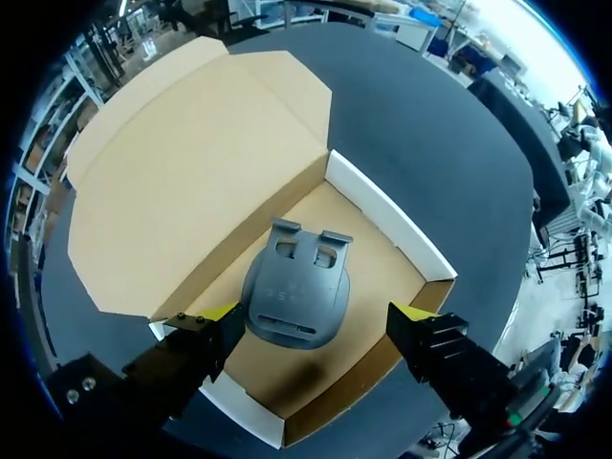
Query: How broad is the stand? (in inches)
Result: Approx. 3.4in.
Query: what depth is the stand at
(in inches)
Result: Approx. 5.7in.
